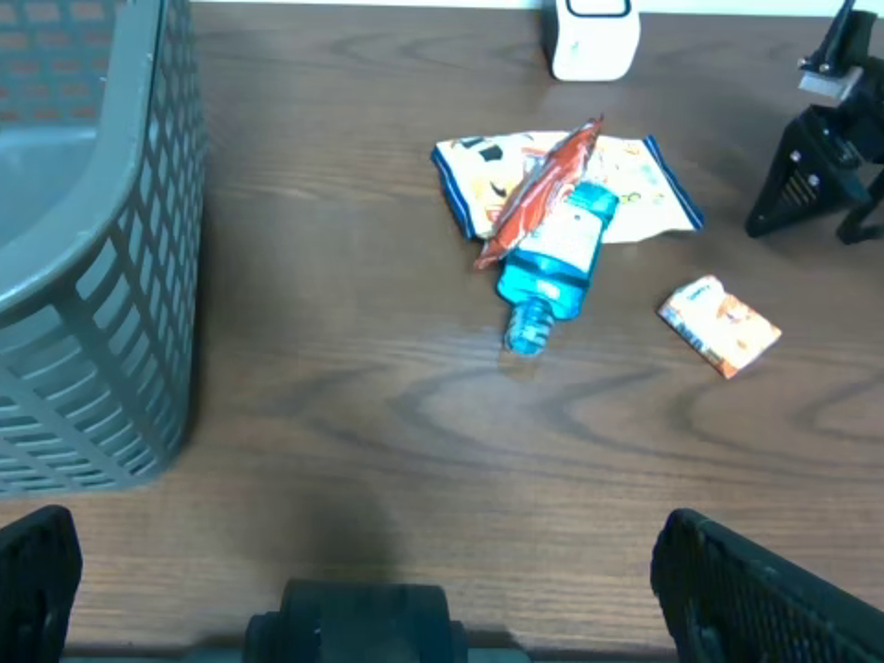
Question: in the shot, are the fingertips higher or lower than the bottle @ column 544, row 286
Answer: lower

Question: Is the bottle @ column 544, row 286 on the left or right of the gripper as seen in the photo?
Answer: right

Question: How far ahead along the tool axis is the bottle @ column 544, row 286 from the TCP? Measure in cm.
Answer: 37.0 centimeters

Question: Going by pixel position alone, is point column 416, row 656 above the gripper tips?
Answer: no

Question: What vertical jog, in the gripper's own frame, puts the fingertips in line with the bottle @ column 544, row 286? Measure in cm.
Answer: down by 10.3 centimeters

